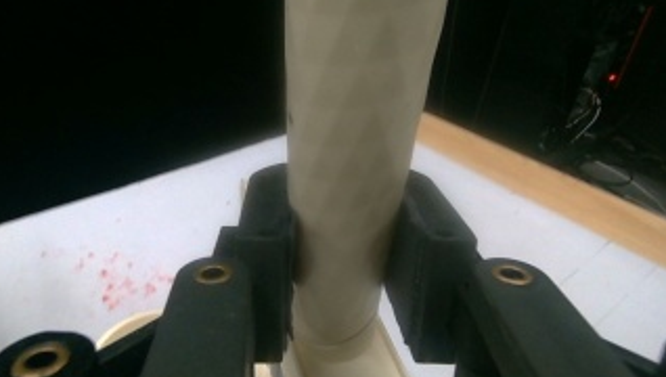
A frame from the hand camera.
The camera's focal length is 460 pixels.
Point (126, 212) vs point (267, 319): how much deeper into the scene is the first? No need to be exact. Reply in plain English. Seen from the camera, point (126, 212) lies further off than point (267, 319) by about 26 centimeters.
Depth reading at point (277, 348)? No need to be exact. Reply in plain English. The camera sees point (277, 348) at a depth of 8 centimeters.
Ranking point (618, 107) and point (422, 53) by distance from the camera, which comes out farther? Reply in plain English. Comparing how far point (618, 107) and point (422, 53) are from the camera, the farther is point (618, 107).
State how much farther from the camera point (528, 202) is than point (428, 220). No need to be exact. Reply in plain English. Point (528, 202) is farther from the camera than point (428, 220) by 29 centimeters.
Length of the straight line joining point (422, 53) and point (277, 348)? No need to be exact. Reply in plain English. The distance from point (422, 53) to point (277, 348) is 6 centimeters.
Report the point-to-point distance between point (428, 220) and point (267, 319). No need to be exact. Reply in plain English. Point (267, 319) lies at a distance from point (428, 220) of about 3 centimeters.
